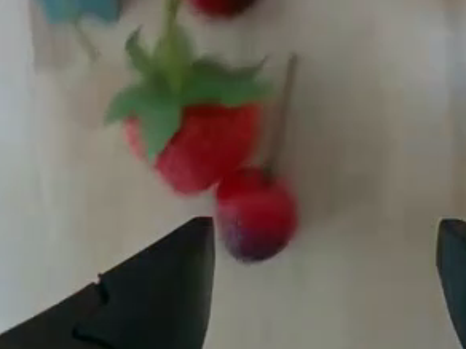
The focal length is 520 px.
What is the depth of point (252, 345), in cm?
15.3
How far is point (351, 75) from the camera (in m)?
0.144
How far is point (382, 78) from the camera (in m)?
0.143
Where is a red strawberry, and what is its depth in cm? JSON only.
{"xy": [209, 147], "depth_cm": 12.5}
